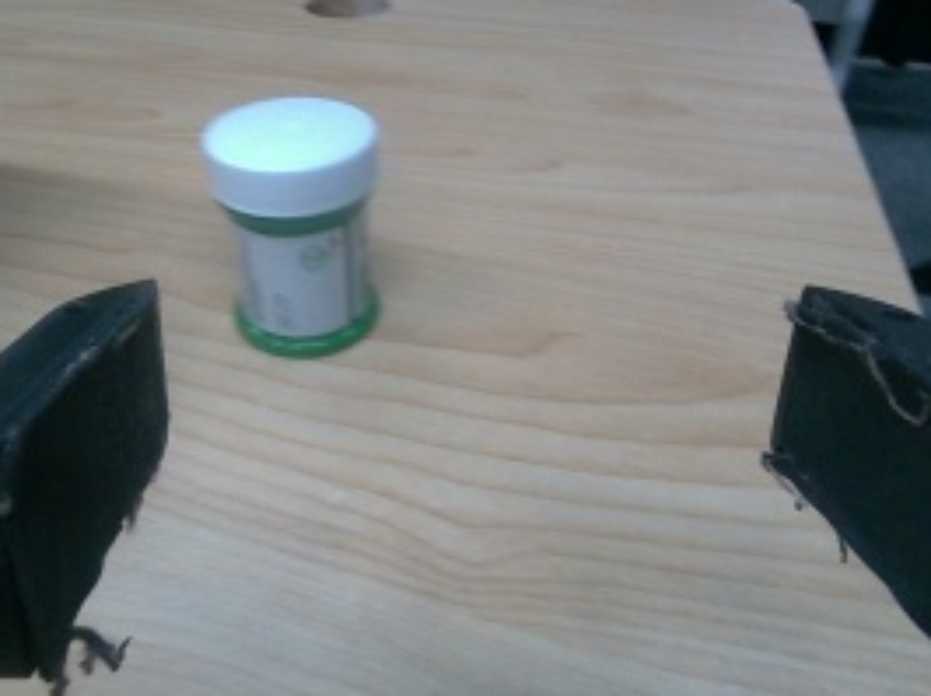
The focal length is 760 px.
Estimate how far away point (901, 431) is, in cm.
7.3
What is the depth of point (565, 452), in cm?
17.2
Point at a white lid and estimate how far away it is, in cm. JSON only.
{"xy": [288, 145], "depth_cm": 17.3}
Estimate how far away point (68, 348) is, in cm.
7.5
